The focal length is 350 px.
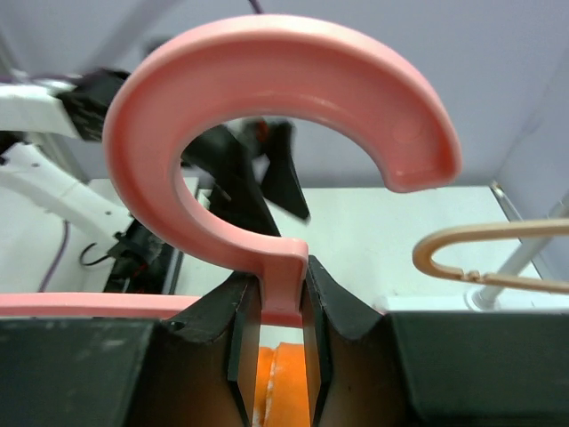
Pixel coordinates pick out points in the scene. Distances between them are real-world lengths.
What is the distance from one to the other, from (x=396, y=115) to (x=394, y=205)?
76.9 cm

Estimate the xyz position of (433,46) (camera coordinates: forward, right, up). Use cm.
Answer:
(63.2, 27.7, 30.1)

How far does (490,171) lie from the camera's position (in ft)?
2.753

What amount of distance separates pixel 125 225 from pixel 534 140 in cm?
81.2

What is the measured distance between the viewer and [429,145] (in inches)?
3.03

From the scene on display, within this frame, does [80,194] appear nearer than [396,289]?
Yes

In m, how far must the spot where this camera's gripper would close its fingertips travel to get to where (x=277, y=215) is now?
0.641

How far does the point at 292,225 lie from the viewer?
2.524 ft

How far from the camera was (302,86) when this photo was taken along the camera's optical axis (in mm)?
65

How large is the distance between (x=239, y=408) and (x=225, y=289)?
0.110 ft

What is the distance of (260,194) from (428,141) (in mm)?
273

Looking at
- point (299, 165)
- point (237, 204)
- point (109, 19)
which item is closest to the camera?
point (237, 204)

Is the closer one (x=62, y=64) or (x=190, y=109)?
(x=190, y=109)

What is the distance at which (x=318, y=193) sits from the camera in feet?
2.744

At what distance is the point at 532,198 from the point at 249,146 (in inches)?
26.84

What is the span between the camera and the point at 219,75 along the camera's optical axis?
0.062m

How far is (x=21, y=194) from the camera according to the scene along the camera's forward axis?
50.9 centimetres

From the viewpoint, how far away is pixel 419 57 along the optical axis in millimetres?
646

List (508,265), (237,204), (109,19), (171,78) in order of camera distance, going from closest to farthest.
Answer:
(171,78)
(237,204)
(508,265)
(109,19)

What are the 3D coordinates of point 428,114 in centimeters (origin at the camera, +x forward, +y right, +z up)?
(7.2, 3.0, 2.0)

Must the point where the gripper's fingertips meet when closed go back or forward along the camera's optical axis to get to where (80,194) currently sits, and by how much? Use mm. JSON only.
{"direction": "forward", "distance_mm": 386}

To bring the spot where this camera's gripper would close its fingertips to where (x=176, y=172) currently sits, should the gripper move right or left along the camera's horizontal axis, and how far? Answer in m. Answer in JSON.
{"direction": "left", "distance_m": 0.025}

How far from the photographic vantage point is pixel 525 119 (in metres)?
0.736

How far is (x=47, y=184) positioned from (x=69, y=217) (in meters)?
0.060

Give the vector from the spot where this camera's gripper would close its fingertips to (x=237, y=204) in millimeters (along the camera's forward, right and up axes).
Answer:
(200, -43, 29)

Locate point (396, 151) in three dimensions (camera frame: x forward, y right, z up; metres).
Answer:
(0.078, 0.026, 0.013)

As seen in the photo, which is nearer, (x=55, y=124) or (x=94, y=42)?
(x=55, y=124)
